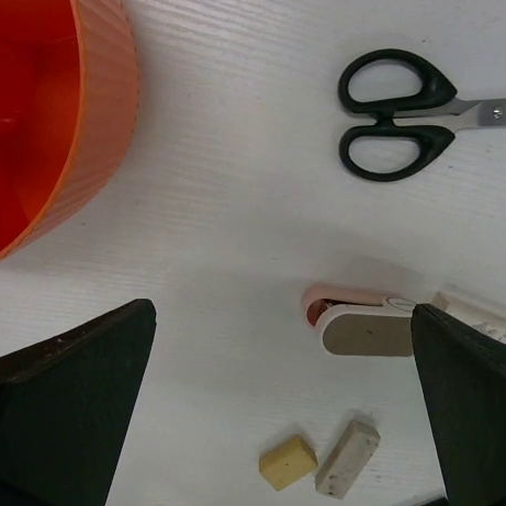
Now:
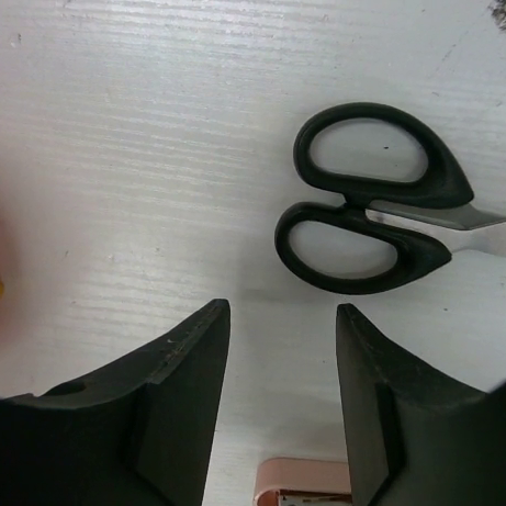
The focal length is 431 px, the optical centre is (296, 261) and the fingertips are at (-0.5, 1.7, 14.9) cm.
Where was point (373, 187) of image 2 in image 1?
[393, 102]
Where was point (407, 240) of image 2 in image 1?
[424, 133]
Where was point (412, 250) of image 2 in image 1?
[429, 138]
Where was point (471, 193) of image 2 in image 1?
[455, 90]
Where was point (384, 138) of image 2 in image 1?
[394, 72]
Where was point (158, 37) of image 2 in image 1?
out of view
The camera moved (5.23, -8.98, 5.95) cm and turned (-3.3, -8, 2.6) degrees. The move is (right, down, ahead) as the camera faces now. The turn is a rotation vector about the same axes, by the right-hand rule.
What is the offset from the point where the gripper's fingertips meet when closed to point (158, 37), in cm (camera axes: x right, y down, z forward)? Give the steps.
In image 1: out of view, so can't triangulate
Depth ≈ 13.1 cm
Right of the camera = (x − centre x) × depth / focal length = (158 − 296) × 13.1 / 431 = -4.2 cm
Down from the camera = (y − centre y) × depth / focal length = (37 − 261) × 13.1 / 431 = -6.8 cm
Offset = (right, down, depth) − fingertips = (-4.2, -6.8, 13.1) − (-0.5, 1.7, 14.9) = (-3.7, -8.5, -1.8) cm
Is that point where the fingertips would close? no
